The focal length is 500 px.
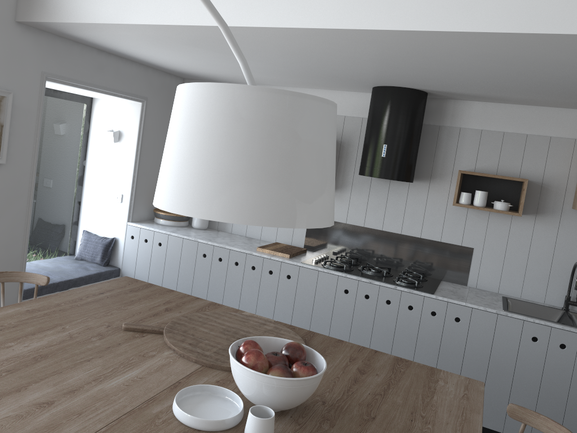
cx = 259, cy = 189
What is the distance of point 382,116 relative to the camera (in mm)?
3664

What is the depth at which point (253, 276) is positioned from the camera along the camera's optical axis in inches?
156

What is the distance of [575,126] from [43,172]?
418 centimetres

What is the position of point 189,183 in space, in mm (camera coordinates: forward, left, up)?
(1064, 150, 13)

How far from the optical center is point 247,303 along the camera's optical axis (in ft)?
13.1

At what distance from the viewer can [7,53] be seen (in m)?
3.17

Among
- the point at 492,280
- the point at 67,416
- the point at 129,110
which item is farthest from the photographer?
the point at 129,110

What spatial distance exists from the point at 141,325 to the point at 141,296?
0.44 m

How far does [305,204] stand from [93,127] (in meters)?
4.00

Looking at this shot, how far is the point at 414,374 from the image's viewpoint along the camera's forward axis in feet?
6.59

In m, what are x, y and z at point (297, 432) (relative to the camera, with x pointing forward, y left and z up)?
(1.46, -0.11, -0.71)

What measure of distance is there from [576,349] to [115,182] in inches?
147

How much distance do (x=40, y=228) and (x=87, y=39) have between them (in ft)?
5.90

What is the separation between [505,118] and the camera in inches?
145

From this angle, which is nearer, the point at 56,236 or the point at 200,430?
the point at 200,430

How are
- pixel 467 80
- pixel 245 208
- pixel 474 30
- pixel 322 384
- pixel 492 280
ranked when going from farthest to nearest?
pixel 492 280 → pixel 467 80 → pixel 474 30 → pixel 322 384 → pixel 245 208

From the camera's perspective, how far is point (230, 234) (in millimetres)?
4630

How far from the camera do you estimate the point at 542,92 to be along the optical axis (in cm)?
309

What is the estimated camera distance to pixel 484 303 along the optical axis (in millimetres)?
3359

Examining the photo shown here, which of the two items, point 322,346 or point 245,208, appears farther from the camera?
point 322,346

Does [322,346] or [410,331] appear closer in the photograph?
[322,346]

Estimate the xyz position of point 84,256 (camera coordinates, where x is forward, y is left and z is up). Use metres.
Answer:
(4.53, 1.59, -0.61)

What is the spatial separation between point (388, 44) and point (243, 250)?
2.11m
